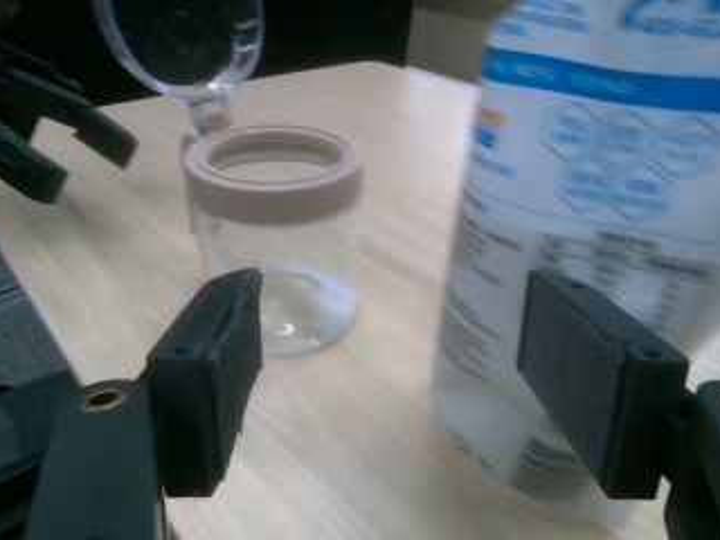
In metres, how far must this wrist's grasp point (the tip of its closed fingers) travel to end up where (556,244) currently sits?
0.05

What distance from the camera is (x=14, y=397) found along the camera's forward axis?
1.152 ft

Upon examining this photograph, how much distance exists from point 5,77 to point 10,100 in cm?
1.3

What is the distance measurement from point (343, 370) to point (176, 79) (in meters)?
0.16

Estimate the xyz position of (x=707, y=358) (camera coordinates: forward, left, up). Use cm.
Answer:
(26.0, -18.2, -4.7)

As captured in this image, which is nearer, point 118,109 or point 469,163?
point 469,163

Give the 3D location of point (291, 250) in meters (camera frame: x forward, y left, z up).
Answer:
(0.210, 0.030, 0.008)

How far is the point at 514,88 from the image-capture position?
11.6cm

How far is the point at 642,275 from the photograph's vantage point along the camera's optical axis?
0.12 metres

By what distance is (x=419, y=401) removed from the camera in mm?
225

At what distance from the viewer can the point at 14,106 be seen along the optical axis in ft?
0.98

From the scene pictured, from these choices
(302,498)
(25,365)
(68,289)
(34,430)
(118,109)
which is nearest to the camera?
(302,498)

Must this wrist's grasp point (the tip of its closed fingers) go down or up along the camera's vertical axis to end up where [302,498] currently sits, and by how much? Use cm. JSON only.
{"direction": "down", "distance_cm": 8.0}

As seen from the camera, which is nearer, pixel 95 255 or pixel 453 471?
pixel 453 471

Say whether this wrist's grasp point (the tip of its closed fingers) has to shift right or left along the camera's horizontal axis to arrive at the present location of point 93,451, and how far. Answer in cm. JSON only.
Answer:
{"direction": "left", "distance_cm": 3.6}

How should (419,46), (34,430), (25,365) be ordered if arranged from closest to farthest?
(34,430) < (25,365) < (419,46)

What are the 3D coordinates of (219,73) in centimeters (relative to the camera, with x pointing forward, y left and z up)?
(24.2, 7.0, 9.8)

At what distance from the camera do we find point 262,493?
0.18 metres

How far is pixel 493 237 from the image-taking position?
13.6 cm

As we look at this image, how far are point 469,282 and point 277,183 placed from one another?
86mm

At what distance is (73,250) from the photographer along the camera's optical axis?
31.0cm

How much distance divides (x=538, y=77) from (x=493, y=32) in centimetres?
1.6

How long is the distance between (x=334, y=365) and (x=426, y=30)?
1.94 metres

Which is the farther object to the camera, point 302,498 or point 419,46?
point 419,46

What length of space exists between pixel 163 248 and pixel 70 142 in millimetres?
222

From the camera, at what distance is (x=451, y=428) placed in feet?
0.62

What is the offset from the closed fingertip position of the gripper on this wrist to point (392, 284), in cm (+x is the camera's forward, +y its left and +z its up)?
(18.6, -1.4, -0.2)
